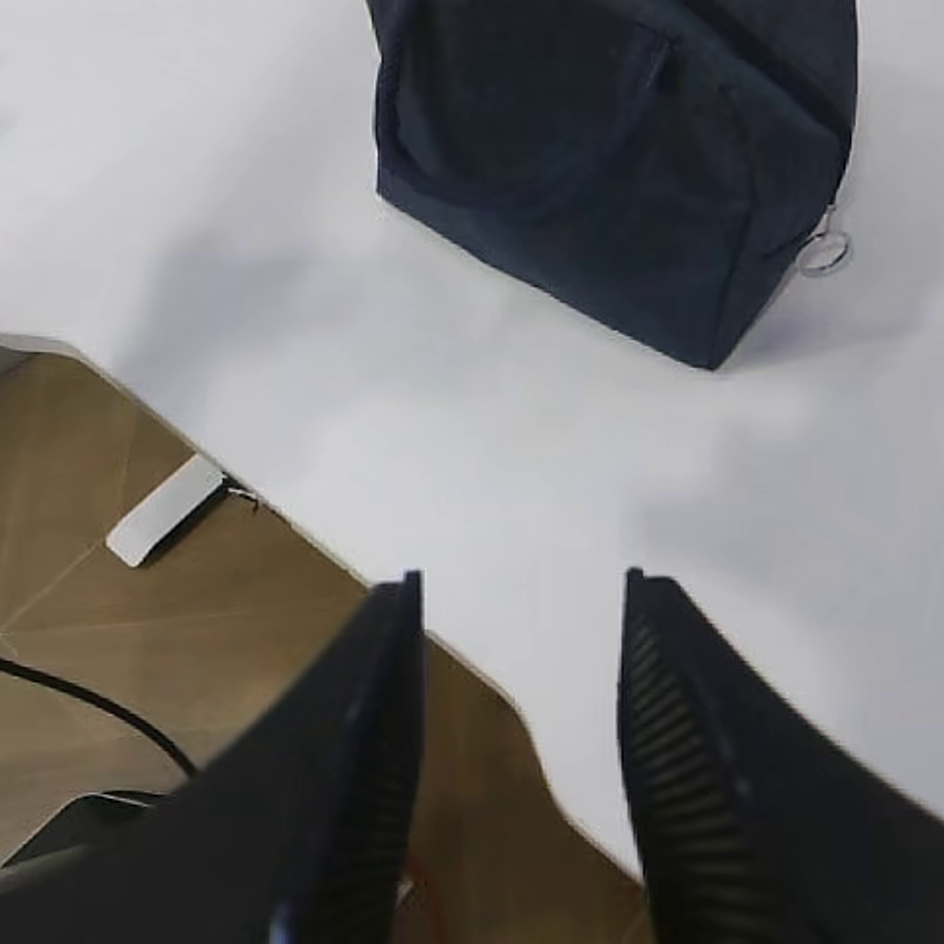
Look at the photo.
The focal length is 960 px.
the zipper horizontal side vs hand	right
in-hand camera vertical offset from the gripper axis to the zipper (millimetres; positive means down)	-36
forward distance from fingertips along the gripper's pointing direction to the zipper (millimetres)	348
